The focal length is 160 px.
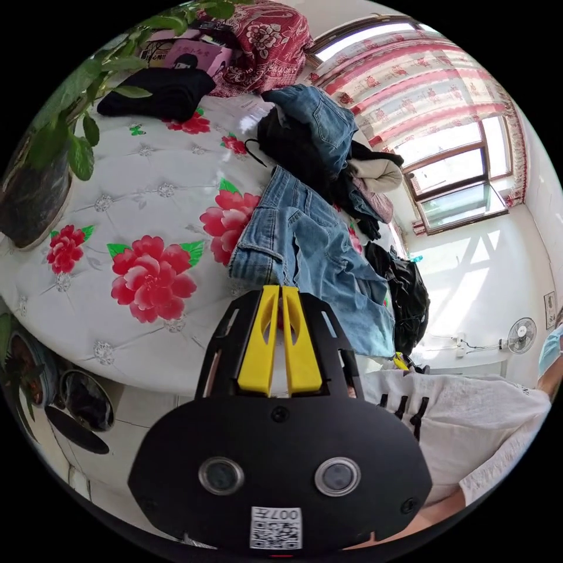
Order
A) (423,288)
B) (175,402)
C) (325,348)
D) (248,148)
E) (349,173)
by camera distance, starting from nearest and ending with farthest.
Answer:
(325,348), (175,402), (248,148), (349,173), (423,288)

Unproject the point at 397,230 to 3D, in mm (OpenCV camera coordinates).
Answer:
(1724, -835, 2057)

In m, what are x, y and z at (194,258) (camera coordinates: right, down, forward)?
(-0.145, -0.045, 0.248)

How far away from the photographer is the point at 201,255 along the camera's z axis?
25.6 cm

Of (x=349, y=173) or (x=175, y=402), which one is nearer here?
(x=175, y=402)

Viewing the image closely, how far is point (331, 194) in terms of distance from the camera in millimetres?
604

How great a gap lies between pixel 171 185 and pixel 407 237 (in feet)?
10.704

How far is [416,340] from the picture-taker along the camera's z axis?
1.011 m

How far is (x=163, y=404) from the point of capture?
178 millimetres

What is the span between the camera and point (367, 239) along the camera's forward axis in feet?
2.761

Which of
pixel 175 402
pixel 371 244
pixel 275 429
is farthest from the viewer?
pixel 371 244

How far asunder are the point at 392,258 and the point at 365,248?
0.573m

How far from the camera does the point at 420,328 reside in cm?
104.8

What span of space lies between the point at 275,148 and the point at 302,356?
1.836 feet

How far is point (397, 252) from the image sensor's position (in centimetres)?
157.4

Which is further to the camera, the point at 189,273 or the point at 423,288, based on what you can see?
the point at 423,288

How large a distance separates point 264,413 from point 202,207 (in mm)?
325

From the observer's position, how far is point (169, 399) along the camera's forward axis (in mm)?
187

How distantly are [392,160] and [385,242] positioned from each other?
79.0 centimetres

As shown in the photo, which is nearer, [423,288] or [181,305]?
[181,305]

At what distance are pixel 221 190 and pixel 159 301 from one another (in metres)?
0.250

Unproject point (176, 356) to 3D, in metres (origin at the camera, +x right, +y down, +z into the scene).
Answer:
(-0.154, 0.102, 0.196)

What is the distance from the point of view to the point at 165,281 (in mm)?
210
